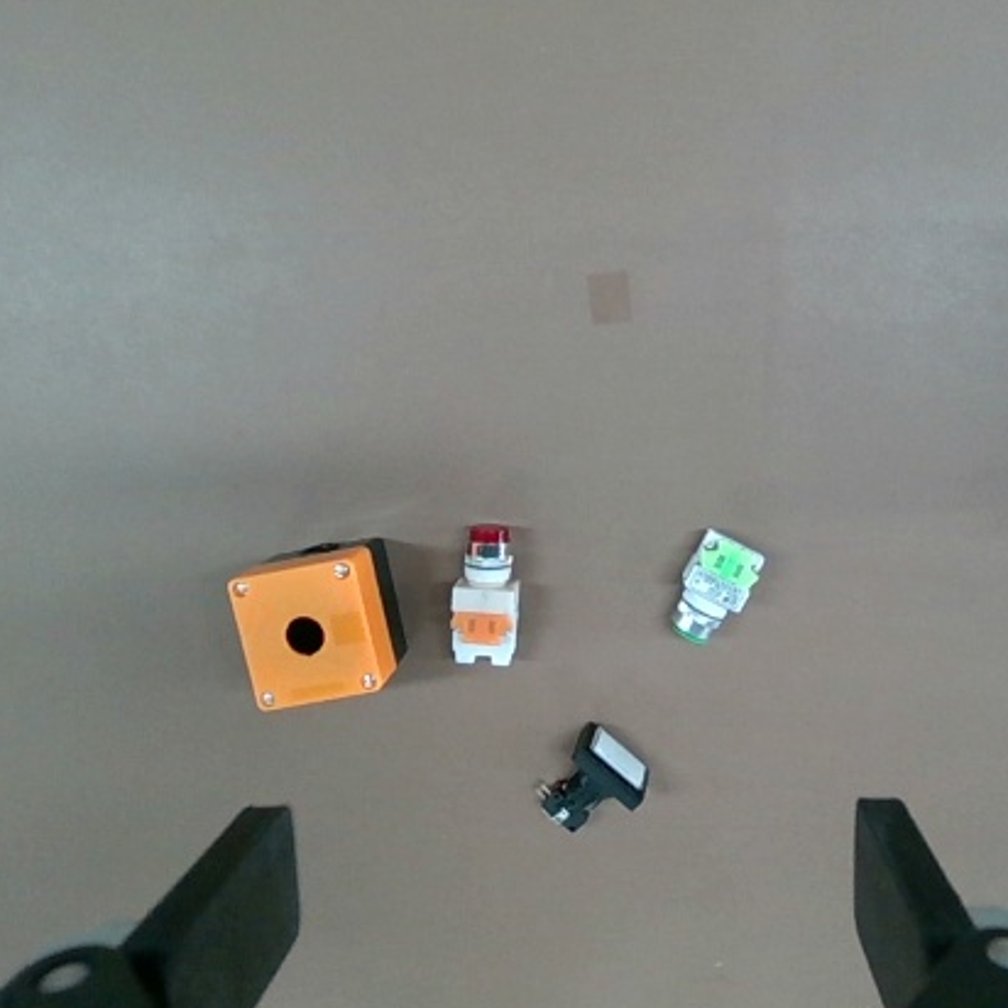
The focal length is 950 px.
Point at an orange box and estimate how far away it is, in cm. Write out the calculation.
Position in the image: (316, 612)
Endpoints: (240, 640), (396, 609)
Size in pixels = √((396 - 240)² + (640 - 609)²) = 159 px
Real size ≈ 8.6 cm
Distance = focal length · real size / size in pixels = 950 · 8.6 / 159 = 51.4 cm
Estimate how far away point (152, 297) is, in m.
0.56
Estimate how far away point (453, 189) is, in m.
0.55
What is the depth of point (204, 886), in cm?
12.3
